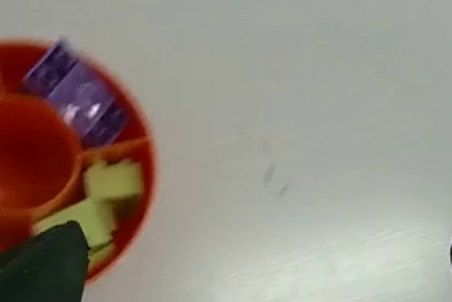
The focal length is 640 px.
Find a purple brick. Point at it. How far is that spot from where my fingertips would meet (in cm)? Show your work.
Where the fingertips would meet: pixel (266, 240), depth: about 14.9 cm
Purple brick: pixel (57, 61), depth: about 35.2 cm
Forward = object depth - fingertip depth = 35.2 - 14.9 = 20.3 cm
Right of the fingertips: about -12.4 cm
Down from the fingertips: about -7.3 cm
Total distance = sqrt(forward^2 + right^2 + down^2) = sqrt(20.3^2 + (-12.4)^2 + (-7.3)^2) = 24.9 cm
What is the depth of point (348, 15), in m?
0.555
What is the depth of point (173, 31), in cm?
49.9
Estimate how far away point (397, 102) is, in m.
0.546
